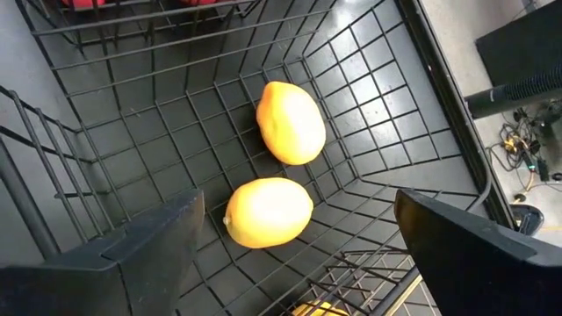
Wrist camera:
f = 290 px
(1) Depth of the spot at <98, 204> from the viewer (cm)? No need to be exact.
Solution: 22 cm
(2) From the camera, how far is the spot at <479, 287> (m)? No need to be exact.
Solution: 0.07 m
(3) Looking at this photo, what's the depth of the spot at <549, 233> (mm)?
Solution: 2389 mm
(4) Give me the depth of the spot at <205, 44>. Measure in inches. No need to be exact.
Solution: 11 in
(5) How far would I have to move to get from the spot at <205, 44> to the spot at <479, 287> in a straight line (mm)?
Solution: 284 mm
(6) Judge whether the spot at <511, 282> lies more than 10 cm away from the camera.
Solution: no
